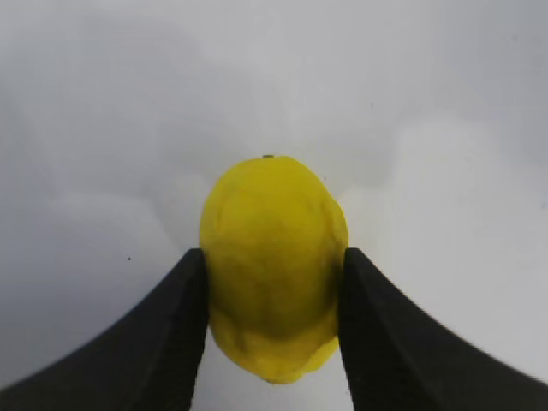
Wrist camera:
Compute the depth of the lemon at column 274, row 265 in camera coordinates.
10.2cm
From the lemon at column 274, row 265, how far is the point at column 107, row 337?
4.0cm
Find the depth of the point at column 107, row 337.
7.6cm
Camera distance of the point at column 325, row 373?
16.6cm
